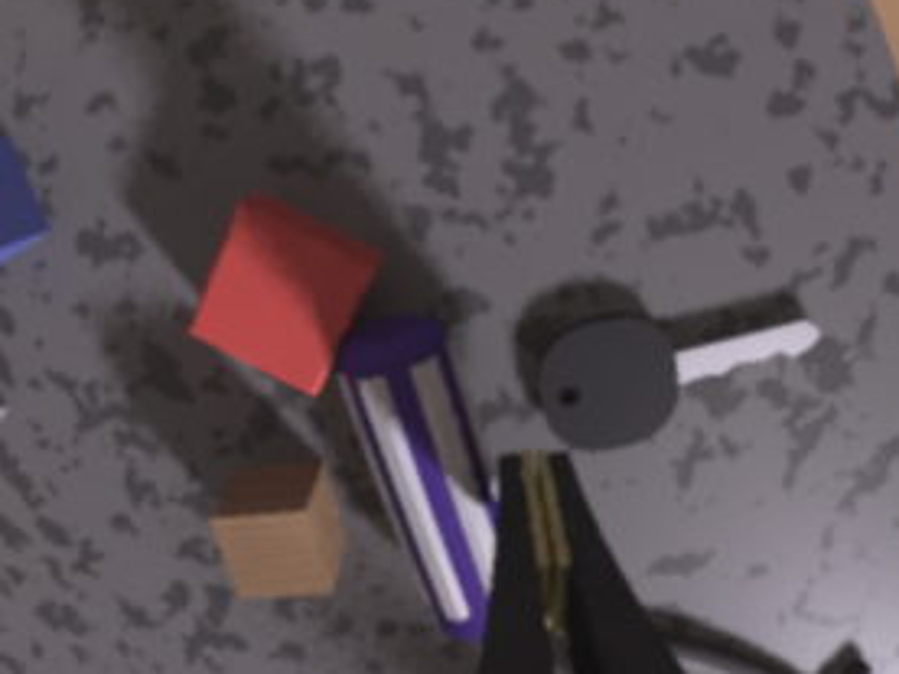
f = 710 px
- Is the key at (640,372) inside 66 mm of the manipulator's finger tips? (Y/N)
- Y.
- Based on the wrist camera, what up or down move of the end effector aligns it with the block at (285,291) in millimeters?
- 36 mm up.
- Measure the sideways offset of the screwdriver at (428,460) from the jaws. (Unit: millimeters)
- 18 mm left.
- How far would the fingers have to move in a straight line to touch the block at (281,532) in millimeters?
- Approximately 47 mm.
